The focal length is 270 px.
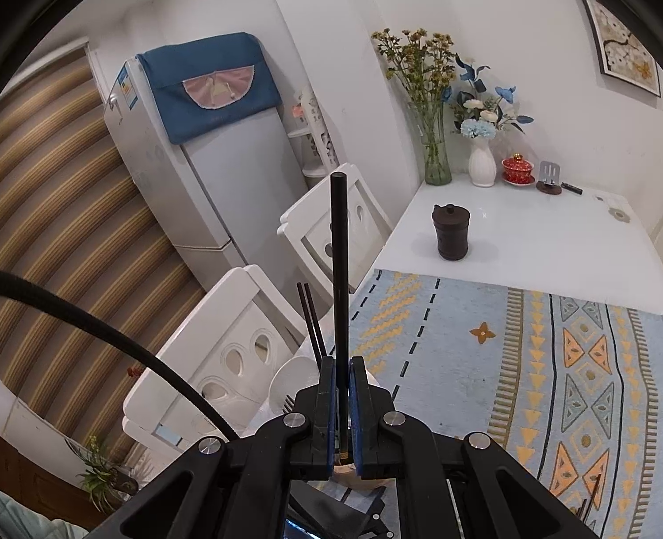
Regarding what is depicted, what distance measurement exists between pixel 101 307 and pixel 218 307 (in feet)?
3.725

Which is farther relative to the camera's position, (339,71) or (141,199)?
(141,199)

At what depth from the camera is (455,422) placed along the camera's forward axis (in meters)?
0.287

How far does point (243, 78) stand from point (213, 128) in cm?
25.9

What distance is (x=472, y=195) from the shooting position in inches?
29.13

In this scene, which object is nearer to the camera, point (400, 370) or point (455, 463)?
point (455, 463)

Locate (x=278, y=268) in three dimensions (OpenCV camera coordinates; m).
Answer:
(-0.225, -0.006, 1.159)

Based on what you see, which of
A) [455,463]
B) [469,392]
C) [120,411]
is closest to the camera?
[455,463]

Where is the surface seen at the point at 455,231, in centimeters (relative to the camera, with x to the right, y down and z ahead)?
(24.2, -7.8, 49.6)

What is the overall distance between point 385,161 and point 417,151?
123mm

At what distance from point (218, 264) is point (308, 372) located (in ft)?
3.049

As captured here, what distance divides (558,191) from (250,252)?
1133mm

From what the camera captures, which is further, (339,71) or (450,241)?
(339,71)

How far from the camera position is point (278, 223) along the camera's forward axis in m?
1.125

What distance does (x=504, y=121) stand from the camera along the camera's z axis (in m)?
0.625

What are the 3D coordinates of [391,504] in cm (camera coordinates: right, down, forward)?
(7.1, 27.5, 22.8)

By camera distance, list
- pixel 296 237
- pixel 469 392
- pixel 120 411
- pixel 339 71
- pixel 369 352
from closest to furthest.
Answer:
pixel 469 392, pixel 369 352, pixel 296 237, pixel 339 71, pixel 120 411

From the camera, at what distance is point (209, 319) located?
402 millimetres

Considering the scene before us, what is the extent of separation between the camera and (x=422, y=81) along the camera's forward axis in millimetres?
650

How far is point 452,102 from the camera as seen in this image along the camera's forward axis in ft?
2.264

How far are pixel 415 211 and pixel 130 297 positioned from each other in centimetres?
136.6

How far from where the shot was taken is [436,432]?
0.939 feet

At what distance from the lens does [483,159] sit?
70.4 cm
